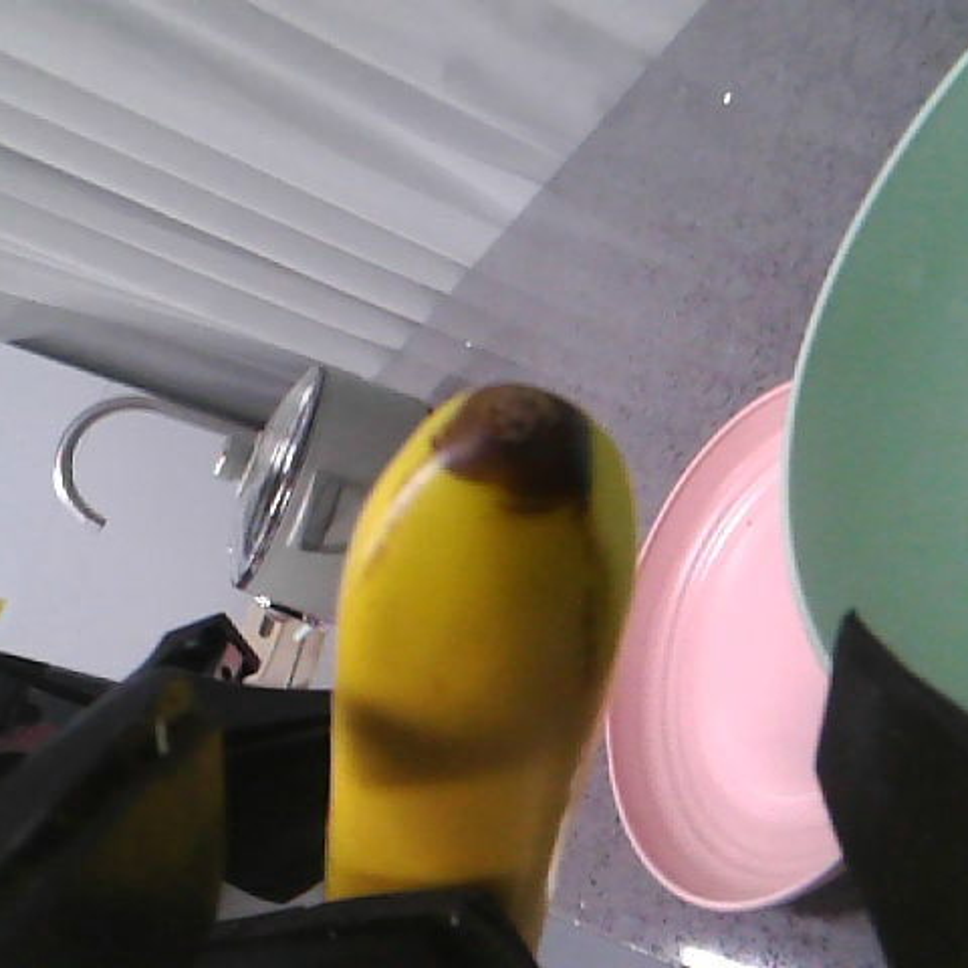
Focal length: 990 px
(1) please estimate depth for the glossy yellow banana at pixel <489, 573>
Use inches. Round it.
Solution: 4 inches.
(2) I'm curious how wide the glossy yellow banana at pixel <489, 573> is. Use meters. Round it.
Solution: 0.03 meters.
